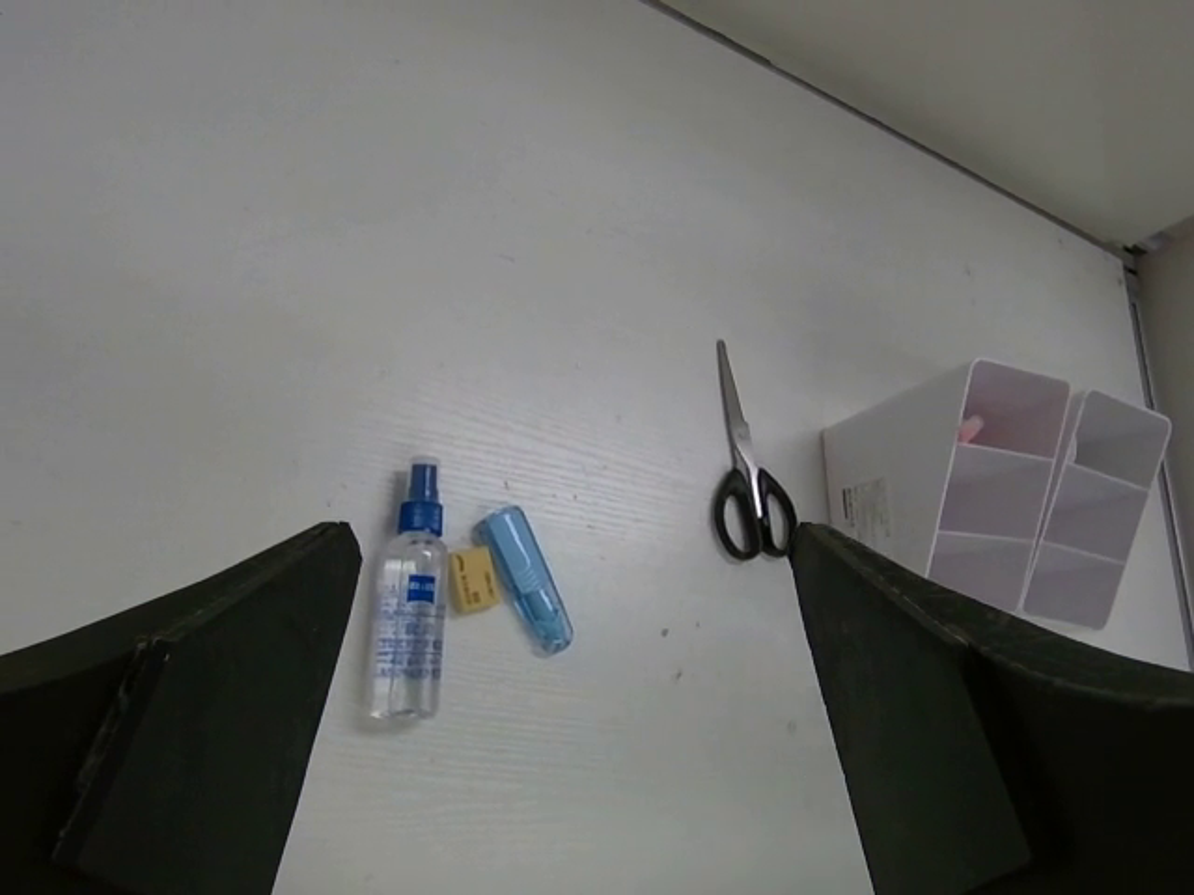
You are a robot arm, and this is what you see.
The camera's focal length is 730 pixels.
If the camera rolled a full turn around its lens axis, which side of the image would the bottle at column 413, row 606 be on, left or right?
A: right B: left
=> B
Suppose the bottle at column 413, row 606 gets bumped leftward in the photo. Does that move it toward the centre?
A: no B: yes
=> A
